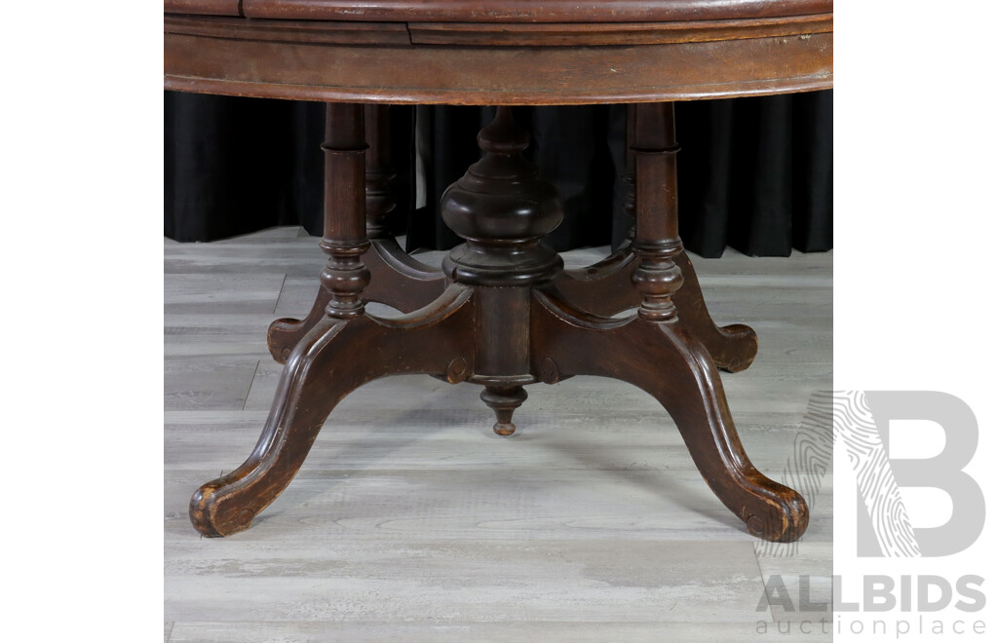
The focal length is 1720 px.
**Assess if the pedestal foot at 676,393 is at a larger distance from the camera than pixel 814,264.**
no

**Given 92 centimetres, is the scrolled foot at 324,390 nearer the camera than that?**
no

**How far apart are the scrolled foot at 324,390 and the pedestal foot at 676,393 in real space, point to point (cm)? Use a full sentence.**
The Euclidean distance from the scrolled foot at 324,390 to the pedestal foot at 676,393 measures 44.5 centimetres.

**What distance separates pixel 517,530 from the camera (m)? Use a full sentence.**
From where the picture was taken, pixel 517,530 is about 2.121 metres away.

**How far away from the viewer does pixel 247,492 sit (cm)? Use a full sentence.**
The z-distance from the camera to pixel 247,492 is 210.7 centimetres.

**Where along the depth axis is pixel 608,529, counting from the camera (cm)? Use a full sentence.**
Along the camera's viewing axis, pixel 608,529 is 212.3 centimetres out.

